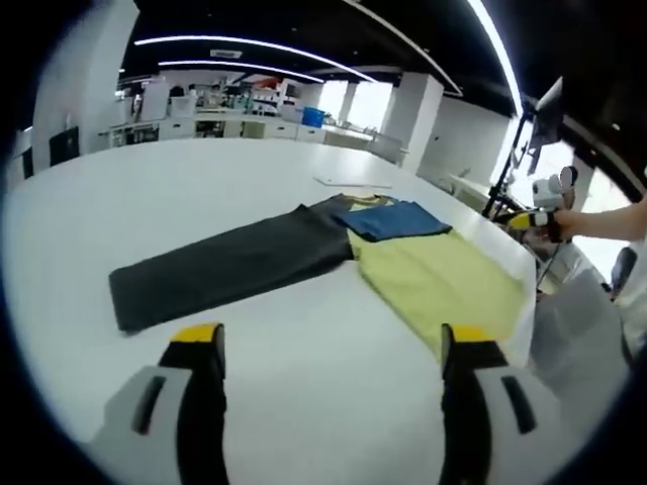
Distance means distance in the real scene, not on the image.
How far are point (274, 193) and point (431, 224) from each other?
1.180ft

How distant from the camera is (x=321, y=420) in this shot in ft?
0.38

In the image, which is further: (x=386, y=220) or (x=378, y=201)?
(x=378, y=201)

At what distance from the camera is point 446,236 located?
1.466 feet

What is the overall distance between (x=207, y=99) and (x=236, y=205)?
5740mm

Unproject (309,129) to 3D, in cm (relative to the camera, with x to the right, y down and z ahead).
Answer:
(-26.8, -130.5, 234.0)

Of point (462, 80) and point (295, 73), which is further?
point (295, 73)

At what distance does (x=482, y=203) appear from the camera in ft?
7.27

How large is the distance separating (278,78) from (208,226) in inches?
289.95

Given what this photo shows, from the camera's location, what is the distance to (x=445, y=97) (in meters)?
4.07

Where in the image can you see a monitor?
[551,109]

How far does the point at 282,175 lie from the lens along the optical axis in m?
0.51

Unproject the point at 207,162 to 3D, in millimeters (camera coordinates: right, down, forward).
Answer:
(-340, -208, 489)

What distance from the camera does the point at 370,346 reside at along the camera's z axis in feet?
0.60

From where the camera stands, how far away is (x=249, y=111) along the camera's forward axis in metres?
4.58

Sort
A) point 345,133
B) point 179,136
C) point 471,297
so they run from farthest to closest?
point 345,133 → point 179,136 → point 471,297

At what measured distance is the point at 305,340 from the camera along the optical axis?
0.17 meters

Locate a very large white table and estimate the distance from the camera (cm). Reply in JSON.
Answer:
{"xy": [202, 192], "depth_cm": 34.4}

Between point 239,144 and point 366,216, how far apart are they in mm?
610

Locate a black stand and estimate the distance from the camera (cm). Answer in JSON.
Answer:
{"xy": [502, 178], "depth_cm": 85.3}
